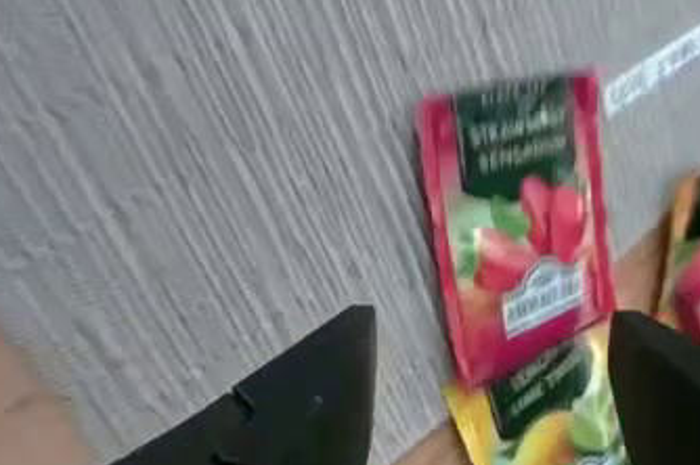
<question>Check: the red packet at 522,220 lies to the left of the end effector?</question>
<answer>No.</answer>
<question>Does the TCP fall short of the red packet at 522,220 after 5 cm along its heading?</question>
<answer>Yes.</answer>
